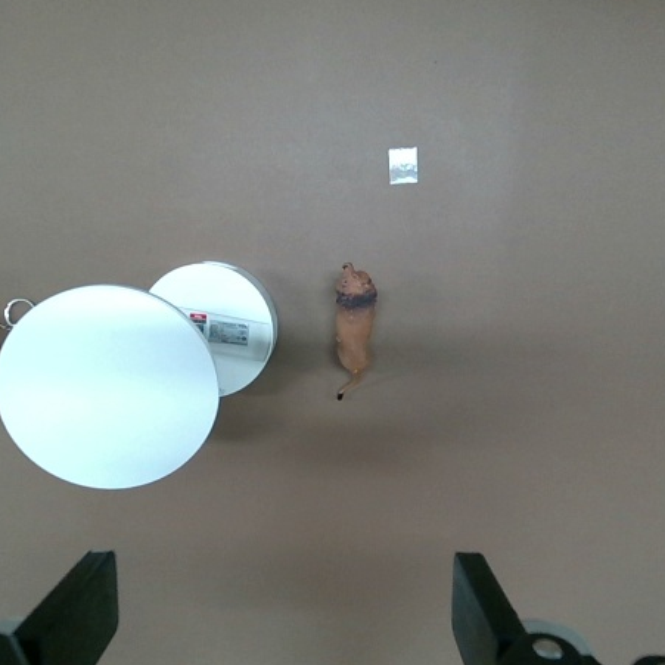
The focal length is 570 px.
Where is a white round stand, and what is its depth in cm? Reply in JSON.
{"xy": [106, 373], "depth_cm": 30.7}
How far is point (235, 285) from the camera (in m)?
0.484
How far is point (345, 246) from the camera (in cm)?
50.8
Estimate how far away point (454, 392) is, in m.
0.533
